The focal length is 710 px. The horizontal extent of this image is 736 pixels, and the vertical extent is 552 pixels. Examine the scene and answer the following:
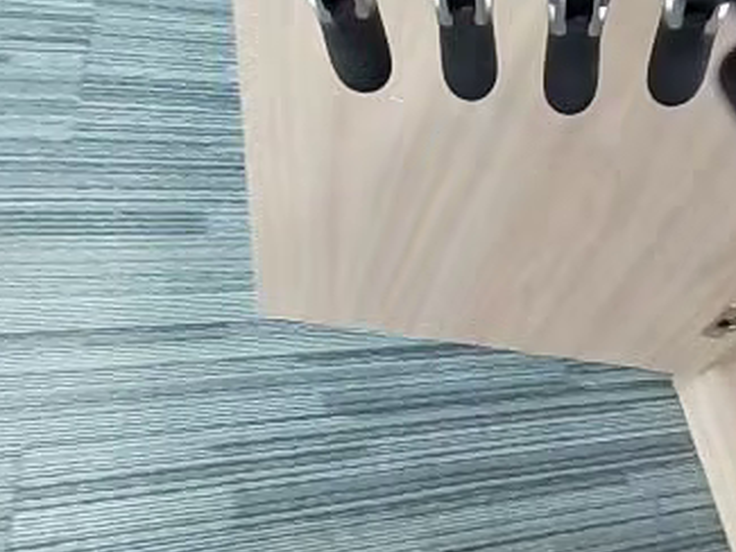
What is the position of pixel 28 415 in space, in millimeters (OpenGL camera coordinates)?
(-225, -93, -534)

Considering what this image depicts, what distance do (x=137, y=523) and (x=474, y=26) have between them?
0.44 m

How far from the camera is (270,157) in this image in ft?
1.29

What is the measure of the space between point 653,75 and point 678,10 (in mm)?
25

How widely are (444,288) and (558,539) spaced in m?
0.21

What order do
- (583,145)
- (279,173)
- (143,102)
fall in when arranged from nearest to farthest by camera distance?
(583,145), (279,173), (143,102)

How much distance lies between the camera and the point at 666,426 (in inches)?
22.61

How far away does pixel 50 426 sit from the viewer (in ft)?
1.74

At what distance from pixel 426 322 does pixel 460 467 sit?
0.380ft

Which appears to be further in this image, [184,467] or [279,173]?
[184,467]

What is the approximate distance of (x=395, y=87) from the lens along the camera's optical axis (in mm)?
340

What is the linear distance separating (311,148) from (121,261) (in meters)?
0.28

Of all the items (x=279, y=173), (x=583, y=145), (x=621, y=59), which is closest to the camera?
(x=621, y=59)

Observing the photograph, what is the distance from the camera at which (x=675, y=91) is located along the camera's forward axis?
0.17 meters

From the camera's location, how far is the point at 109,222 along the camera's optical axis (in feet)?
2.02

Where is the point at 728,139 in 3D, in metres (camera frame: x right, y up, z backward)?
(0.184, 0.070, -0.336)

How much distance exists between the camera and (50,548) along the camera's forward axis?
49.4 centimetres

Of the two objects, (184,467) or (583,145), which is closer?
(583,145)

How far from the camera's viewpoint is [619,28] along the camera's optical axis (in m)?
0.29

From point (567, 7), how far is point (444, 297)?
34.9cm

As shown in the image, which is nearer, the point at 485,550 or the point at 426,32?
the point at 426,32

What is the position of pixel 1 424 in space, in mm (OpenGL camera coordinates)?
(-239, -98, -530)

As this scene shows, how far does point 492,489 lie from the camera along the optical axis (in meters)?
0.53
